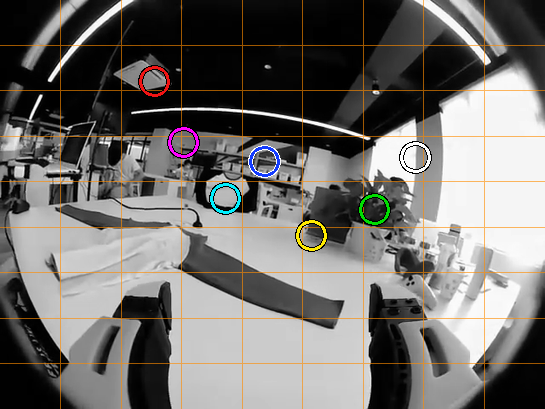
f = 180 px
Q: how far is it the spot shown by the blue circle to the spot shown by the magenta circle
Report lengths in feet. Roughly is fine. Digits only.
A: 10
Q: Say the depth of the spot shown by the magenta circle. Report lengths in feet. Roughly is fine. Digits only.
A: 18
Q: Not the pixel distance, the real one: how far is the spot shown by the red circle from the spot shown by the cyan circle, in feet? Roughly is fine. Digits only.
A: 10
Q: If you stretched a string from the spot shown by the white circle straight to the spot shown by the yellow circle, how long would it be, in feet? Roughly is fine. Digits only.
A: 9
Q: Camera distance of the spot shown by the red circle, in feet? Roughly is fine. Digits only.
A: 7
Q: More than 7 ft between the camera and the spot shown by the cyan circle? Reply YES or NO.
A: NO
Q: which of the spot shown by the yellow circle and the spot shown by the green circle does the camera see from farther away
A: spot shown by the yellow circle
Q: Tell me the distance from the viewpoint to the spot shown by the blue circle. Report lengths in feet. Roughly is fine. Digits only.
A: 17
